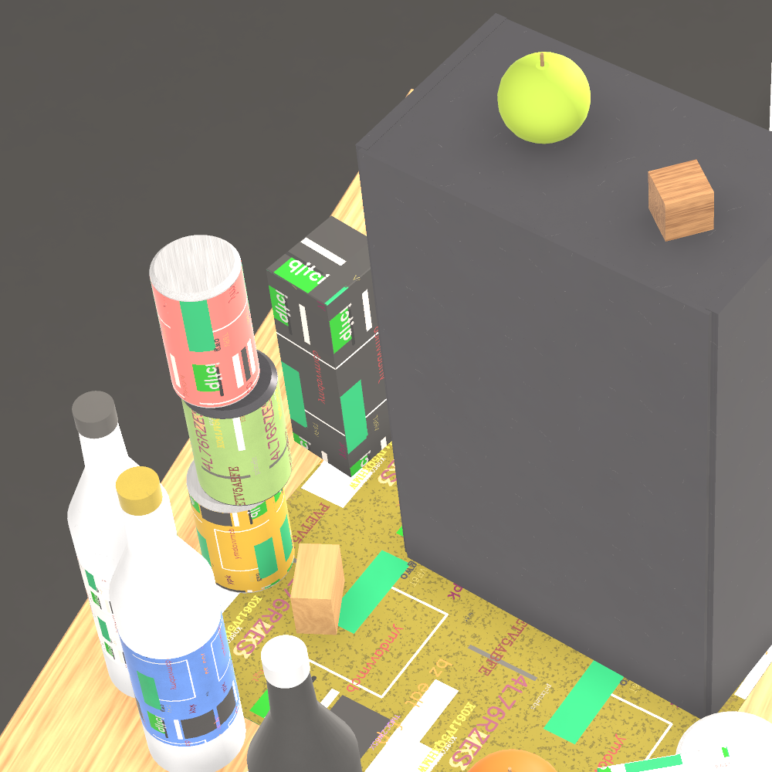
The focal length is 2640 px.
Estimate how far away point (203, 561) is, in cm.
188.3
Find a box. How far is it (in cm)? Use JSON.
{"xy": [331, 346], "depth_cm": 206.4}
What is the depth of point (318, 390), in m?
2.126
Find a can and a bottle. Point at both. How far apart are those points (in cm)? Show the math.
Can: at (242, 443), depth ≈ 197.0 cm
Bottle: at (173, 637), depth ≈ 186.9 cm
Difference in the image plane ≈ 14.2 cm
Depth difference = 197.0 − 186.9 = 10.1 cm
Straight-line distance = √(difference in the image plane² + depth difference²) = √(14.2² + 10.1²) = 17.4 cm
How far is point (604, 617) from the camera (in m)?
1.987
